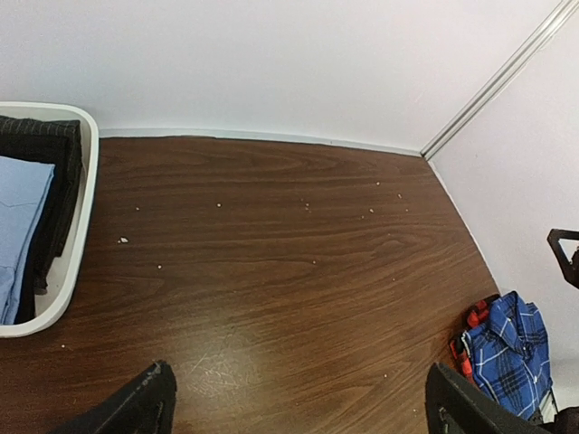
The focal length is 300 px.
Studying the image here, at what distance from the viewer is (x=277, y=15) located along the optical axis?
1.159 feet

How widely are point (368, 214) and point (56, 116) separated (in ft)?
1.68

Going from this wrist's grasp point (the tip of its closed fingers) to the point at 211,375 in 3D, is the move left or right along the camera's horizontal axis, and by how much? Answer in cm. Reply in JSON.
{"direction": "left", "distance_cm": 9.2}

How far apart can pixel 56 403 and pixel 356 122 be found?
684mm

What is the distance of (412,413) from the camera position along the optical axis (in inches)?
14.11

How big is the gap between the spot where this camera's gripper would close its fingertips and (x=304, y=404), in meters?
0.27

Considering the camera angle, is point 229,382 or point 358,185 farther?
point 358,185

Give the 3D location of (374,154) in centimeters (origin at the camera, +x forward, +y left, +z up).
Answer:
(66.2, -17.5, 16.3)

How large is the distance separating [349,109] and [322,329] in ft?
1.40

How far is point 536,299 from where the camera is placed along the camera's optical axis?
571mm

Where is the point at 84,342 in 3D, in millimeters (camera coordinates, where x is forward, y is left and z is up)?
(243, 216, -118)

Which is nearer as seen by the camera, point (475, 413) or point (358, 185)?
point (475, 413)

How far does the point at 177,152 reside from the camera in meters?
0.42

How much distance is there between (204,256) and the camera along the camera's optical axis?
358 millimetres

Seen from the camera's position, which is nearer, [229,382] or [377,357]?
[229,382]

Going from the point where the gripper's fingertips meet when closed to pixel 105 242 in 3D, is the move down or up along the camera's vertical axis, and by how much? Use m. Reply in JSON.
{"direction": "up", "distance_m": 0.034}

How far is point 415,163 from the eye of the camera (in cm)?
74.2

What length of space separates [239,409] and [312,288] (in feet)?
0.60

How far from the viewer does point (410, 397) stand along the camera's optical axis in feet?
1.22

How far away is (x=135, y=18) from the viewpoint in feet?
0.92

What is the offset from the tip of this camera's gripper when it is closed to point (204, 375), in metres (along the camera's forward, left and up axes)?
(0.191, 0.098, -0.104)

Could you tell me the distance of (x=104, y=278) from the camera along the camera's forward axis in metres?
0.29

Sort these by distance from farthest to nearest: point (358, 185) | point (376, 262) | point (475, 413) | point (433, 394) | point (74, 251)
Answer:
point (358, 185) → point (376, 262) → point (74, 251) → point (433, 394) → point (475, 413)

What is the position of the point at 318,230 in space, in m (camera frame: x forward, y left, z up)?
(0.464, -0.033, -0.006)

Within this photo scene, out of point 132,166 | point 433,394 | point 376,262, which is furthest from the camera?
point 376,262

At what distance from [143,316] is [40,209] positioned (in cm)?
16.3

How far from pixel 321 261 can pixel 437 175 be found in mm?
547
